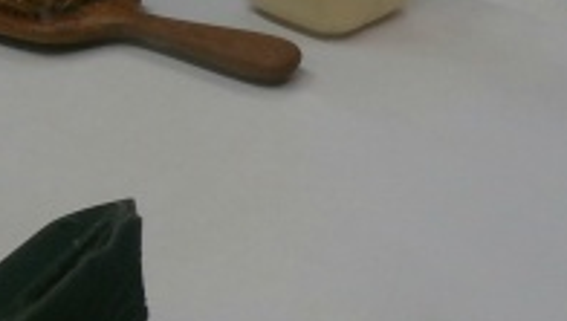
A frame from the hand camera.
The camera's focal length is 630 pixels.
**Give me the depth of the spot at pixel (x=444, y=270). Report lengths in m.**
Roughly 0.212 m.

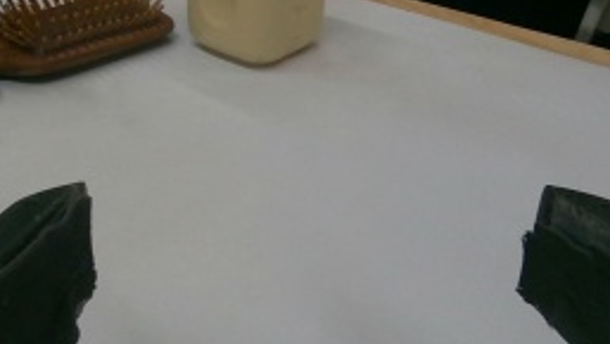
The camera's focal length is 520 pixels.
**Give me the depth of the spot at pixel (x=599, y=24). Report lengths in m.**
Roughly 1.587 m.

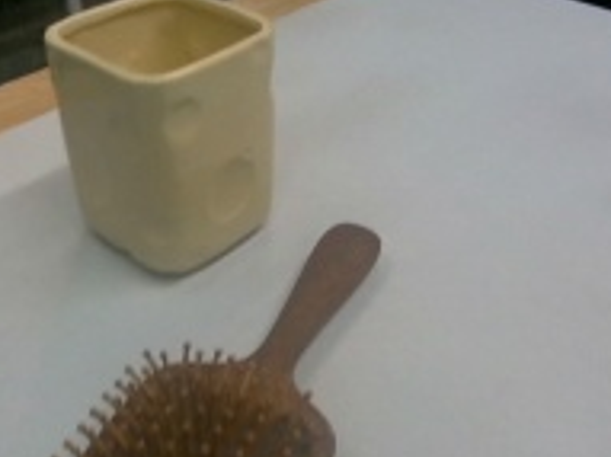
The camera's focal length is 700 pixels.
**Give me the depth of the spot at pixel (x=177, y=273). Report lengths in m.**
Roughly 0.336 m.

